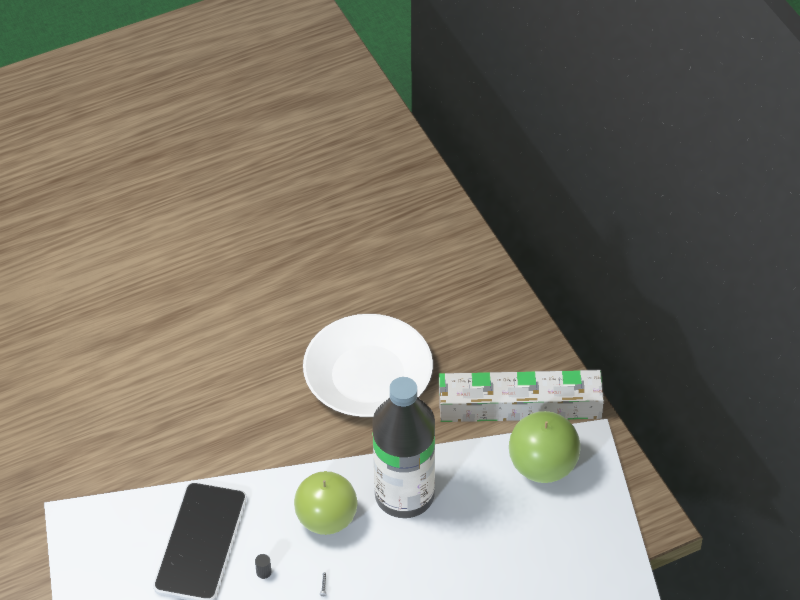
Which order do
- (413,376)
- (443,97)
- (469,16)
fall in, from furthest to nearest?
(443,97) → (469,16) → (413,376)

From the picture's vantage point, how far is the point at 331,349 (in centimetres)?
257.5

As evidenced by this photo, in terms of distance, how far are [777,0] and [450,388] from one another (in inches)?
23.93

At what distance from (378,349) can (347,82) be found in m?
0.457

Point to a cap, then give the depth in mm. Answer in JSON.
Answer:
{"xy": [263, 566], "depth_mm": 2362}

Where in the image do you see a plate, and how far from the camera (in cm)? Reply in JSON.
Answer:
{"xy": [364, 362], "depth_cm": 257.0}

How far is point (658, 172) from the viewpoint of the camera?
8.458ft

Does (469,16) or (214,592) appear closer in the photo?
(214,592)

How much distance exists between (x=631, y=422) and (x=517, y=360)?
43.1cm

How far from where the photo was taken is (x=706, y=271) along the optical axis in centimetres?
255.1

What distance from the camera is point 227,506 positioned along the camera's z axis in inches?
95.77

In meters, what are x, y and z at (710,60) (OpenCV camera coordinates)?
(0.338, -0.261, 2.346)

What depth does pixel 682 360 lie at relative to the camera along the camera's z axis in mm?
2713

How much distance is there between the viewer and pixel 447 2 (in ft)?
9.979

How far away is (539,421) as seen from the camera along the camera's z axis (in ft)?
7.950

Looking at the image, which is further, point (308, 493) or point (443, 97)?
point (443, 97)

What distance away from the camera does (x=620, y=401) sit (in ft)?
9.733

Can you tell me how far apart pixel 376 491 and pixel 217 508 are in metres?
0.180

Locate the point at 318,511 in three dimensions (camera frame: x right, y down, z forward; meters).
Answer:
(-0.090, 0.233, 2.371)
